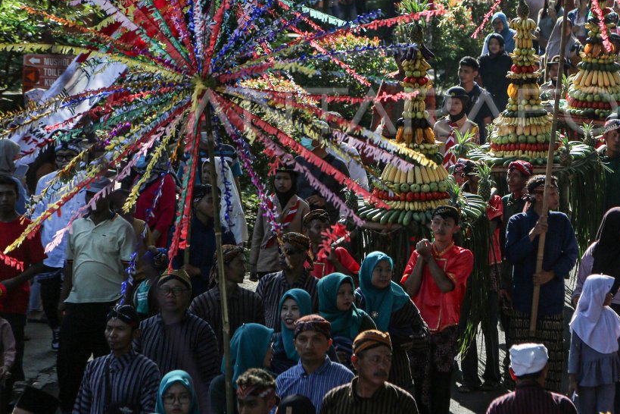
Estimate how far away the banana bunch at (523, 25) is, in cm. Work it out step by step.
Endpoints: (510, 24), (537, 26)
Actual size ≈ 23.2 cm
Size in pixels = √((537 - 510)² + (26 - 24)²) = 27 px
Focal length ≈ 2480 px
Depth = focal length · actual size / size in pixels = 2480 · 23.2 / 27 = 2131.0 cm
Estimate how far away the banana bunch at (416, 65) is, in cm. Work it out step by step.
Endpoints: (398, 65), (430, 65)
Actual size ≈ 23.0 cm
Size in pixels = 430 - 398 = 32 px
Depth = focal length · actual size / size in pixels = 2480 · 23.0 / 32 = 1782.5 cm
